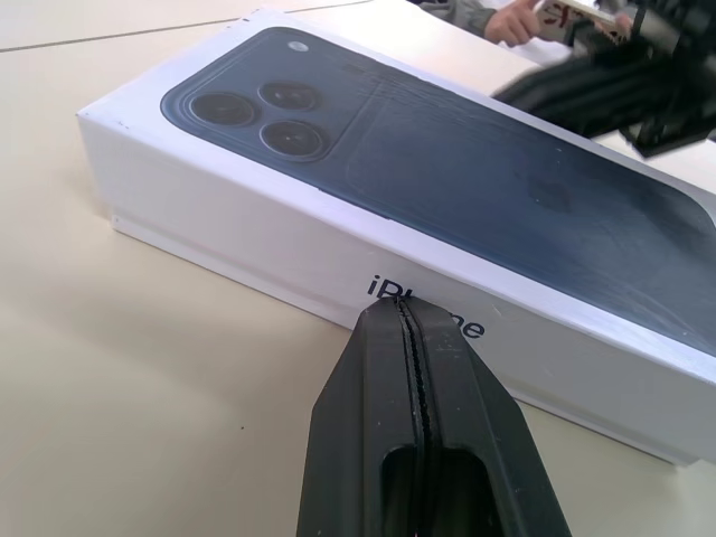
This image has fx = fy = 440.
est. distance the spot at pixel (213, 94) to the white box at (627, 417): 136 millimeters.
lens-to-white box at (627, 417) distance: 111 millimeters.
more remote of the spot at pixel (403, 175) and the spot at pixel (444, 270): The spot at pixel (403, 175).
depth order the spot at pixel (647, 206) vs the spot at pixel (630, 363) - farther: The spot at pixel (647, 206).
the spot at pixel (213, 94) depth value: 115 millimeters.
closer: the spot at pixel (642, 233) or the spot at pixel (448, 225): The spot at pixel (448, 225).
